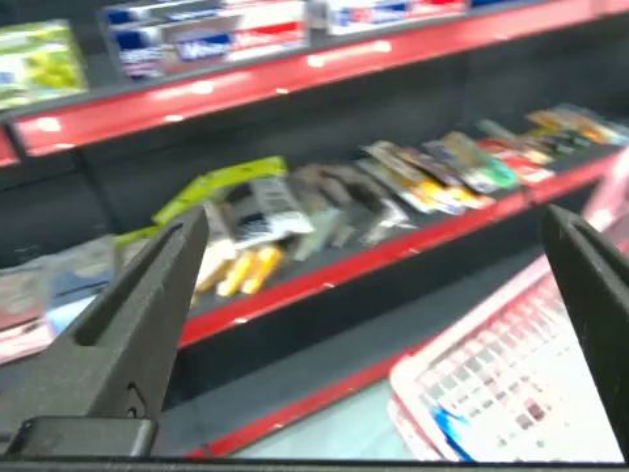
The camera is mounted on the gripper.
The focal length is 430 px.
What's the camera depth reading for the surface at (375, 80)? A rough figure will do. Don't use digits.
one hundred centimetres

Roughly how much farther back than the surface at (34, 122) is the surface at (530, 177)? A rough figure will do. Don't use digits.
fifty-one centimetres

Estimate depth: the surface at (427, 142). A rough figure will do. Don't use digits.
one hundred eighteen centimetres

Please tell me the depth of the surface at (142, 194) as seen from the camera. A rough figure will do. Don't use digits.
ninety-six centimetres

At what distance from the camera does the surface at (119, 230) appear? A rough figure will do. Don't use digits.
ninety-eight centimetres

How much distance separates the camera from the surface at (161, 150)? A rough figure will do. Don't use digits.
ninety-two centimetres

